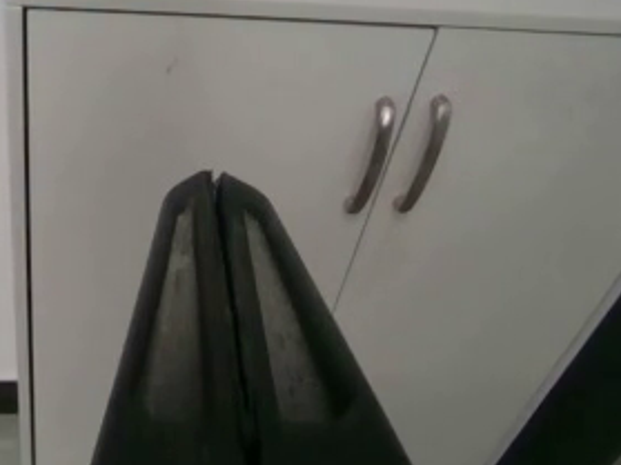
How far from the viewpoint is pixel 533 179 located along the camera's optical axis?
2.012 ft

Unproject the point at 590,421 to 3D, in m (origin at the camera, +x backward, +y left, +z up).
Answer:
(-0.989, -0.338, -0.236)

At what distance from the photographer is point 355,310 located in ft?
2.177

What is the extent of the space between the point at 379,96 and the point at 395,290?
209 mm

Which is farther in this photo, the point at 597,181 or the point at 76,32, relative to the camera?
the point at 597,181

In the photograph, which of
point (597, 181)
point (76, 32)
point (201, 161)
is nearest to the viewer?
point (76, 32)

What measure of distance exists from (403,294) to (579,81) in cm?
22.2

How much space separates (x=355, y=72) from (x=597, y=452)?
696mm

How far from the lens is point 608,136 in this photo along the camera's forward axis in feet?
1.985

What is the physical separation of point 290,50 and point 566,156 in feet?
0.847

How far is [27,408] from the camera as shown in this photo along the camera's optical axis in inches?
23.76

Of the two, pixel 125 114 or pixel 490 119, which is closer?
pixel 125 114

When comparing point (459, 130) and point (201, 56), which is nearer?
point (201, 56)

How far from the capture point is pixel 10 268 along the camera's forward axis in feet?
2.947

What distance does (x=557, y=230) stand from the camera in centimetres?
66.4

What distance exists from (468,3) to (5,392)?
861 mm

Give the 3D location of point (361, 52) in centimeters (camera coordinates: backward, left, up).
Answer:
(-48.0, -3.0, 11.6)

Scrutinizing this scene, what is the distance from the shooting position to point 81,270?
0.522m

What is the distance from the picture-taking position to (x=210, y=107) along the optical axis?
0.467 meters

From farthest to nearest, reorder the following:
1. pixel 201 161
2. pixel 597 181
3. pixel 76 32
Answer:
pixel 597 181 → pixel 201 161 → pixel 76 32

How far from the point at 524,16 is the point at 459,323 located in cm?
31.0

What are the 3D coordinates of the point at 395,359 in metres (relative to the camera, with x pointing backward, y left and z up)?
(-0.732, -0.077, -0.123)

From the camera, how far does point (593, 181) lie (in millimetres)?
635
